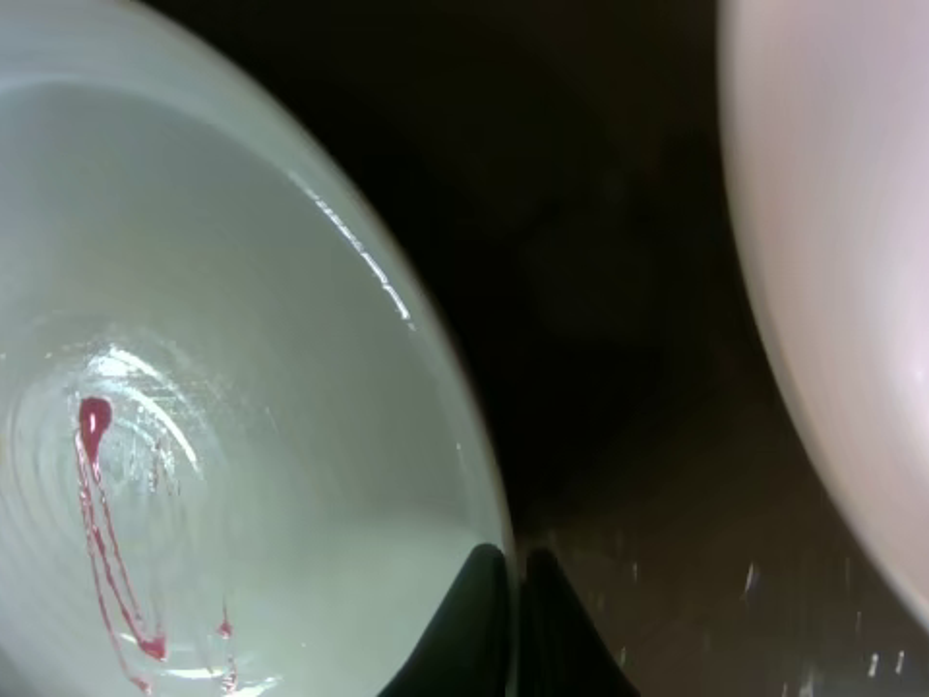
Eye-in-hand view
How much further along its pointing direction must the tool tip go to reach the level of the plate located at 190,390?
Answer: 3.1 centimetres forward.
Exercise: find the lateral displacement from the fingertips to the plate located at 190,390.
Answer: Around 6.0 centimetres left.
